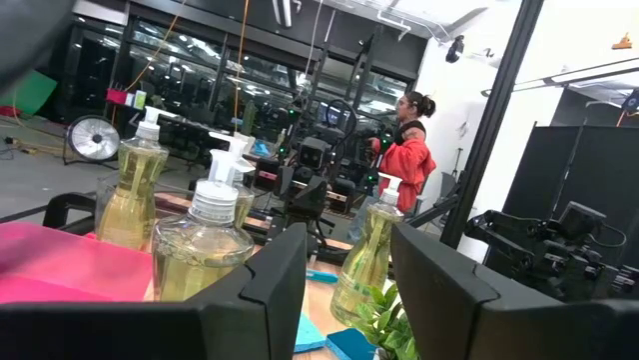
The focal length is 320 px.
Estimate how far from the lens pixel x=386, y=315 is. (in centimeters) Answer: Approximately 33.1 cm
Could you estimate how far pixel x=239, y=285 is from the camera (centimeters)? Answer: Approximately 6.4 cm
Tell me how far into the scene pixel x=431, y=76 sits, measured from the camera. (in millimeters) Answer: Approximately 4073 mm
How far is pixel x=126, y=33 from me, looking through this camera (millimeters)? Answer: Approximately 4200 mm
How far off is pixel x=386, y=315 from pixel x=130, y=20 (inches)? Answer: Approximately 202.2 in
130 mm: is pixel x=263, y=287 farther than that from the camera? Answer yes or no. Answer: No
